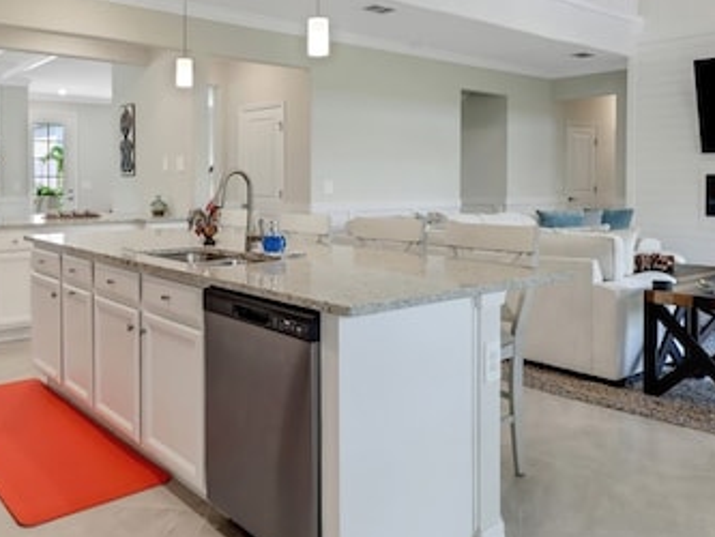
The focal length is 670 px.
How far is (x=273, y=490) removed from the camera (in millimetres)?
2098

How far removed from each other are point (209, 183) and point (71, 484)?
12.4 ft

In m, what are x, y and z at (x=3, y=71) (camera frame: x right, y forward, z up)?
(-5.09, 9.00, 2.82)

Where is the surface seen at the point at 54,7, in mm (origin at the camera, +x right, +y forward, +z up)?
(-2169, 4494, 1870)

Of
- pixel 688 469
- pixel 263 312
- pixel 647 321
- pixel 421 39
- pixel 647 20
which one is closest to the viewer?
pixel 263 312

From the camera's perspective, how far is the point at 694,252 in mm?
7913

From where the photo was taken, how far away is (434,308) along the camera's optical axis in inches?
83.5

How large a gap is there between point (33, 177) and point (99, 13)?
7.10m

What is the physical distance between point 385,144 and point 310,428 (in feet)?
17.9

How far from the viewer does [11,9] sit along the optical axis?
4309mm

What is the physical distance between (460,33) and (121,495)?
513cm

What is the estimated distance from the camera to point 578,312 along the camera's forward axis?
14.0 feet

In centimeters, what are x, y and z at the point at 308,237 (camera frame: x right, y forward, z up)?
(-28, 376, 18)

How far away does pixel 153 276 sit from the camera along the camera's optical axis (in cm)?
257

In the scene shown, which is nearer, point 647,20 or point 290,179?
point 290,179

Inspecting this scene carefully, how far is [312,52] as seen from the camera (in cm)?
333

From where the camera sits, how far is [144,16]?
4.96 metres

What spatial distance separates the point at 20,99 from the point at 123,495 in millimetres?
9035

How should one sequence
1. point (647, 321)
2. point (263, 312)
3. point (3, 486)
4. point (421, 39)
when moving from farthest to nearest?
point (421, 39), point (647, 321), point (3, 486), point (263, 312)

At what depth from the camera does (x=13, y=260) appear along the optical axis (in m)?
4.69

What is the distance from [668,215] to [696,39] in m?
1.95

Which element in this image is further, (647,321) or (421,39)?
(421,39)

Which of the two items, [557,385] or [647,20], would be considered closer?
[557,385]
